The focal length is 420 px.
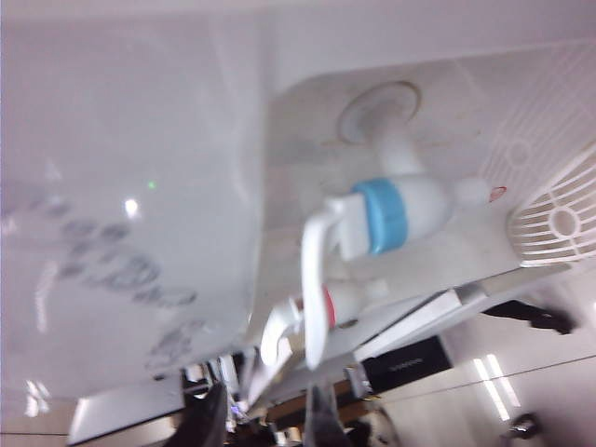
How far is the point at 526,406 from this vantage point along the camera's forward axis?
1255 mm

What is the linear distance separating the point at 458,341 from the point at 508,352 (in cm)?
25.0

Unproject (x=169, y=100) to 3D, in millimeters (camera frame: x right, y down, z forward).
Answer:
(-23, -21, 72)

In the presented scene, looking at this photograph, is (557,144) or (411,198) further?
(557,144)

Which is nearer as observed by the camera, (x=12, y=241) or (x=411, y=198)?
(x=12, y=241)

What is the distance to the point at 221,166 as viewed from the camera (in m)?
0.091

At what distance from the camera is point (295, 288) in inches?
8.90

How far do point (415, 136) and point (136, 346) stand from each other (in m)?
0.155

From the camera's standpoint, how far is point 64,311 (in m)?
0.131

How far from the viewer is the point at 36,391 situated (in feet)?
0.672

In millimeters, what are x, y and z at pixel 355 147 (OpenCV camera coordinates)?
(22, -31, 178)

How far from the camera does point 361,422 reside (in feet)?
8.242

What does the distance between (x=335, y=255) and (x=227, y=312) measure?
0.225 feet

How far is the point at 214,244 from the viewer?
121 millimetres

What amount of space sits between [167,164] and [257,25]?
3.4 centimetres

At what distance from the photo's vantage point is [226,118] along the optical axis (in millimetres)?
80

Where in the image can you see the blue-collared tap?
(391, 212)
